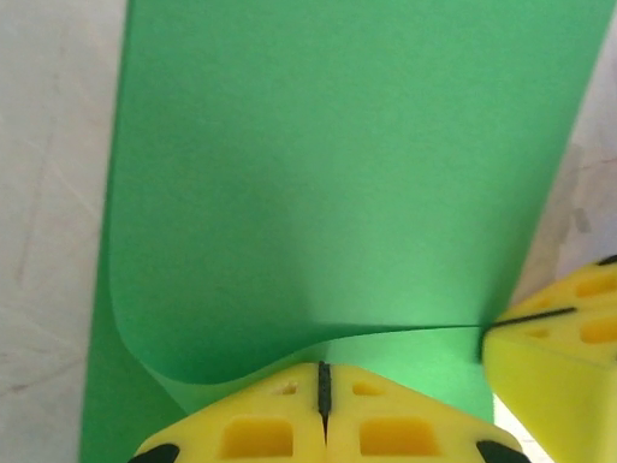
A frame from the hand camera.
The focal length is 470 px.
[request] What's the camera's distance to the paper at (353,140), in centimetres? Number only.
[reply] 8.5
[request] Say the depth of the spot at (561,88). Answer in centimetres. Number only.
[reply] 10.7
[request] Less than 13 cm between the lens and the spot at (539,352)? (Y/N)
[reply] Y
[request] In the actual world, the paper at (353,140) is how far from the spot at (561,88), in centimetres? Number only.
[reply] 5.8
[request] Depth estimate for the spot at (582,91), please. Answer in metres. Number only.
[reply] 0.111
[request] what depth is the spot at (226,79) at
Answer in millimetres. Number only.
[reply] 71
